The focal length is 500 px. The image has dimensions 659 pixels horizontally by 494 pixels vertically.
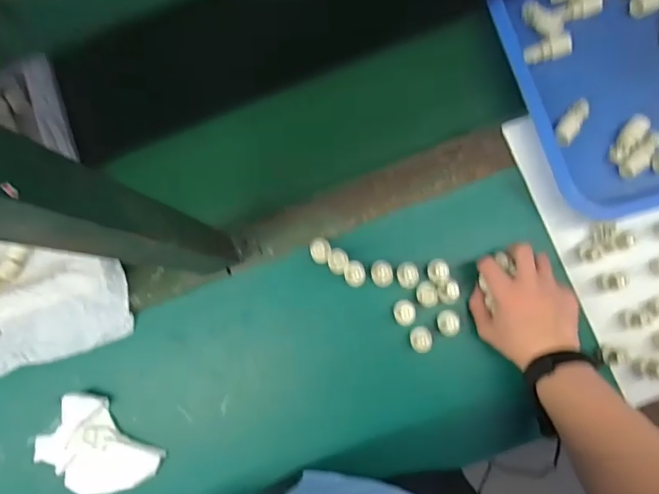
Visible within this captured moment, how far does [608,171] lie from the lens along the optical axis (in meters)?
0.574

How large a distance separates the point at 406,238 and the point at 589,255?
201 millimetres

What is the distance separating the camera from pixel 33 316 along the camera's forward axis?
1.984ft

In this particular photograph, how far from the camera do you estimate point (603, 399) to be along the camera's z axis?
424 millimetres

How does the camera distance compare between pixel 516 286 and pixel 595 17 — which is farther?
pixel 595 17

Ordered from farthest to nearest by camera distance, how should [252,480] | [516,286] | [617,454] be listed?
[252,480] → [516,286] → [617,454]

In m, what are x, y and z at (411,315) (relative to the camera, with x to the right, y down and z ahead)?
(0.093, 0.077, 0.561)

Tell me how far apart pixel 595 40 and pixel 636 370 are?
38.4 cm

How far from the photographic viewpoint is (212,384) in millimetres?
592

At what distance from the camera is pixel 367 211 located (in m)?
0.603

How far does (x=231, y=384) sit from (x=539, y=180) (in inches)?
17.41

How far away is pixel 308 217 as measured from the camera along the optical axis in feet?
1.979

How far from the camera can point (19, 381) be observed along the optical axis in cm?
61.0

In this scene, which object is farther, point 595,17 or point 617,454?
point 595,17

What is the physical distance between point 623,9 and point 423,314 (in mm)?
442

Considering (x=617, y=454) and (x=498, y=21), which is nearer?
(x=617, y=454)

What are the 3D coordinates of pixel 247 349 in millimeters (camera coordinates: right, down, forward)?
(-99, 124, 599)

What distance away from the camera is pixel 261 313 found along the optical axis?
0.603 metres

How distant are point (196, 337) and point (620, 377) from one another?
0.496 m

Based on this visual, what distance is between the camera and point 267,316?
0.602 meters

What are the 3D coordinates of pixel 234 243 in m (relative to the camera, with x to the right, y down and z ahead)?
(-0.117, -0.004, 0.606)

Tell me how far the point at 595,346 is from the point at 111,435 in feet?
1.892

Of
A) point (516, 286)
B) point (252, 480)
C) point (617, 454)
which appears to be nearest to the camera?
point (617, 454)
